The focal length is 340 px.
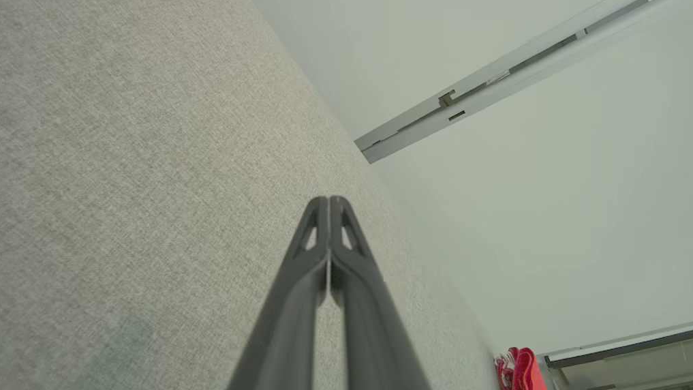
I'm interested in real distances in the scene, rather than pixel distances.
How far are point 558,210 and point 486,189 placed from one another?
189 millimetres

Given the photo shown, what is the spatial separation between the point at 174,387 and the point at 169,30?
227mm

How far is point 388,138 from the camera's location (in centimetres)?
77.7

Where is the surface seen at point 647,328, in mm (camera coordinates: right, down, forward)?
(943, 418, 1075)

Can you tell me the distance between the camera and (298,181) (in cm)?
28.2

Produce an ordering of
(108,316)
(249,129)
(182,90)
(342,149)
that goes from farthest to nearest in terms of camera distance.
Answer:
1. (342,149)
2. (249,129)
3. (182,90)
4. (108,316)

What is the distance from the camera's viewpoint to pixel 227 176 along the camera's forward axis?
21.4 cm

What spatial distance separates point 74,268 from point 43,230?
19 millimetres

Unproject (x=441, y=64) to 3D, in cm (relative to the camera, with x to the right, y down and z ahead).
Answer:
(18.8, -26.1, 66.9)

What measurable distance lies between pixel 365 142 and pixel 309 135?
0.46 m

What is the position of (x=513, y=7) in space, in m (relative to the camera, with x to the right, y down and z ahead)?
(0.299, -0.335, 0.601)

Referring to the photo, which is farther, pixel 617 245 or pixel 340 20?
pixel 617 245

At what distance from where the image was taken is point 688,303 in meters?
1.00

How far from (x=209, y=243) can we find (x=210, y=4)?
23.0cm

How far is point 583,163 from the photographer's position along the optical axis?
77.5cm

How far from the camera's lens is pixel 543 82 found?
678 millimetres

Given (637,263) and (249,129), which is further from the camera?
(637,263)

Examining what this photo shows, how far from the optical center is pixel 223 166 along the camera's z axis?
21.4cm

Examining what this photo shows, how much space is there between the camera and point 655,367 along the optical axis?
3.67 meters

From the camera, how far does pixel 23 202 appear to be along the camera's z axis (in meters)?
0.12

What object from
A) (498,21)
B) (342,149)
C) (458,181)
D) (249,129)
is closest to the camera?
(249,129)

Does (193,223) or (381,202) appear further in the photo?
(381,202)

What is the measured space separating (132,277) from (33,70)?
4.22 inches
